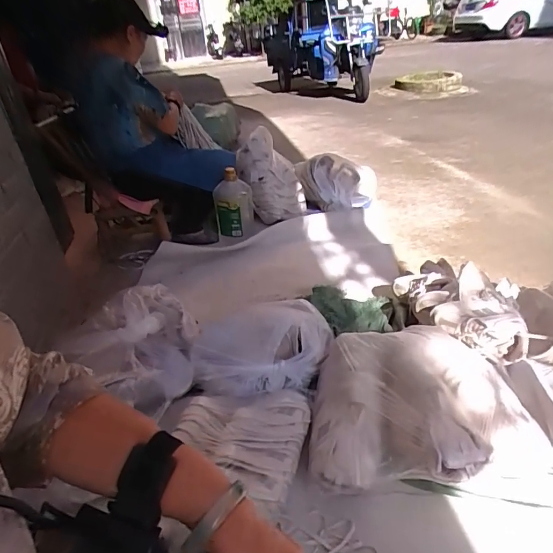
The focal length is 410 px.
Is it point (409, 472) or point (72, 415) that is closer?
point (72, 415)

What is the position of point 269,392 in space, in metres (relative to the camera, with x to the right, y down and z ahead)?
(-0.017, 0.277, 0.977)

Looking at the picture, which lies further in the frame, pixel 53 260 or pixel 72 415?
pixel 53 260

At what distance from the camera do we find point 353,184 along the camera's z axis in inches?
82.02

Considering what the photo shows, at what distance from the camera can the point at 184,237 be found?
74.97 inches

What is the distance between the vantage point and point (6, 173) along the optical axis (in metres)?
1.098

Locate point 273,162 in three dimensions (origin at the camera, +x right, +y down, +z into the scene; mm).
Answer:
(-17, -554, 2005)

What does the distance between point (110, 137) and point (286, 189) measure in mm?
796

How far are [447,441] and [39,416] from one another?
0.745 meters

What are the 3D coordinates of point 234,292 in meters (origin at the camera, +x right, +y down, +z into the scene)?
(-0.167, 0.064, 1.650)

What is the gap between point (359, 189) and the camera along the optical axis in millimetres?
2139

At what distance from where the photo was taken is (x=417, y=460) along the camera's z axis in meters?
0.780

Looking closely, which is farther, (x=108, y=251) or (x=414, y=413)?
(x=108, y=251)

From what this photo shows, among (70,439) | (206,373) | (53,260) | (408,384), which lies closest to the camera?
(70,439)

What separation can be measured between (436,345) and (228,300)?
89.0cm

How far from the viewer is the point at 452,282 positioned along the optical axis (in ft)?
3.893

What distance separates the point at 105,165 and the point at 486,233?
69.65 inches

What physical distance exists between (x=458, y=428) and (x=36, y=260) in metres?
1.165

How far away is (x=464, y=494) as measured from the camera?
2.784 feet

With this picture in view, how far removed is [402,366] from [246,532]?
68.3 centimetres

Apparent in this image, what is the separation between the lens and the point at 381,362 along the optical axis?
0.929 metres

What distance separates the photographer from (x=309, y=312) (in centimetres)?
104.8

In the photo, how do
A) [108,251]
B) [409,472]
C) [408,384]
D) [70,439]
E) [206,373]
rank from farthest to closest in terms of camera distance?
[108,251]
[206,373]
[408,384]
[409,472]
[70,439]
